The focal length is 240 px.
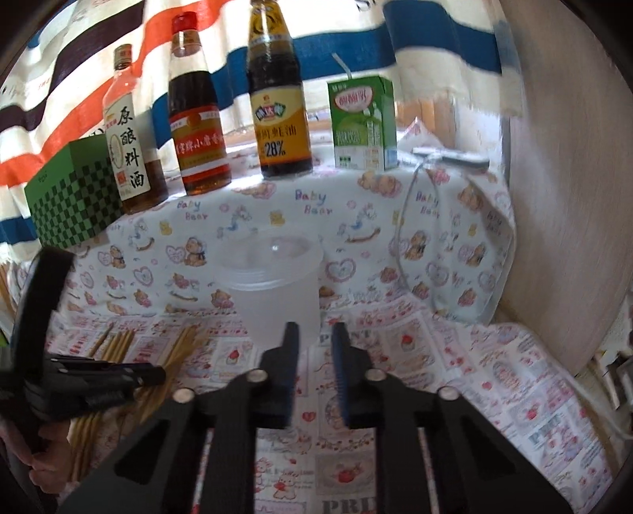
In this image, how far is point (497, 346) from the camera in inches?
7.56

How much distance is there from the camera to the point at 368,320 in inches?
9.99

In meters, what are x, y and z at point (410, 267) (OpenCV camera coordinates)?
(0.118, 0.001, 0.284)

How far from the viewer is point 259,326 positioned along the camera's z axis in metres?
0.207

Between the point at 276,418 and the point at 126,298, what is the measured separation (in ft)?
1.144

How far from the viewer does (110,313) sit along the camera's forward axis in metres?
0.294

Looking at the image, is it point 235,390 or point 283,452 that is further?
point 283,452

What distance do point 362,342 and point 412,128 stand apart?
293 millimetres

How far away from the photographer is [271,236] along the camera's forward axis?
0.825 ft

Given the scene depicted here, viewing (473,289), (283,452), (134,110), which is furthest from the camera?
(473,289)

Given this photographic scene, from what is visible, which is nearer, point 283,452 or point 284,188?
point 283,452

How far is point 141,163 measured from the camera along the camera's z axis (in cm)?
22.0

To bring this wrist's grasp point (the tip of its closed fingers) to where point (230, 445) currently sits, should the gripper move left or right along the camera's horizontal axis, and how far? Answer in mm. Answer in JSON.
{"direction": "left", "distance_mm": 23}

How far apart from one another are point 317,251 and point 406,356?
125mm

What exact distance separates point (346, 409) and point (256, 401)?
3.0 centimetres

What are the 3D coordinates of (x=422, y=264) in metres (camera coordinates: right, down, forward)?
(0.135, -0.003, 0.284)

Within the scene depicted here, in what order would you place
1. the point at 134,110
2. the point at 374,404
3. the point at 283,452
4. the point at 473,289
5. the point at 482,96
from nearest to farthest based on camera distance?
the point at 374,404 → the point at 283,452 → the point at 482,96 → the point at 134,110 → the point at 473,289

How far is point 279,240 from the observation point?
25.2 cm

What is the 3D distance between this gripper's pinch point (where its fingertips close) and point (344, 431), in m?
0.090

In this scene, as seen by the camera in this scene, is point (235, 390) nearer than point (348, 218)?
Yes

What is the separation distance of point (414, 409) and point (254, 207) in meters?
0.222

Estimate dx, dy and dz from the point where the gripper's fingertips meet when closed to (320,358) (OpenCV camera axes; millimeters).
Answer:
(4, 49, 87)

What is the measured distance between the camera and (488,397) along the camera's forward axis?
14.9 centimetres

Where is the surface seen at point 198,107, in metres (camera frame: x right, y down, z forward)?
(-0.128, -0.176, 0.201)

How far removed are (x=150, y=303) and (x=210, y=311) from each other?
0.102 meters

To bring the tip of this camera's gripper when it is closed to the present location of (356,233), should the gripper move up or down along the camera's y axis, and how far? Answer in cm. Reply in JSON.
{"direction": "up", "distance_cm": 7.3}

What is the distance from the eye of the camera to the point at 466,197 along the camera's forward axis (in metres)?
0.231
